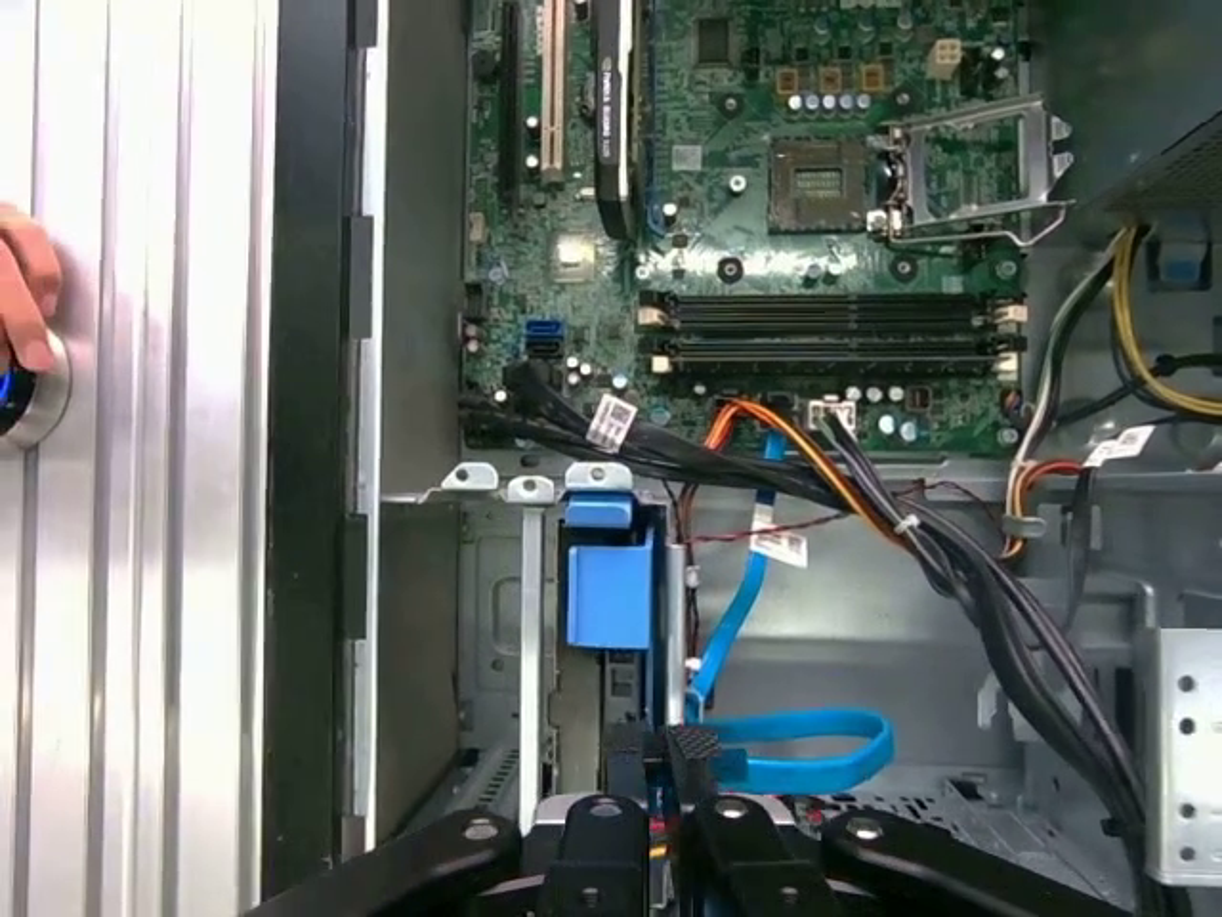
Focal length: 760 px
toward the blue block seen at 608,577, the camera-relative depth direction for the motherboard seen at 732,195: closer
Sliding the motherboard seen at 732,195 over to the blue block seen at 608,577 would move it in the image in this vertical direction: down.
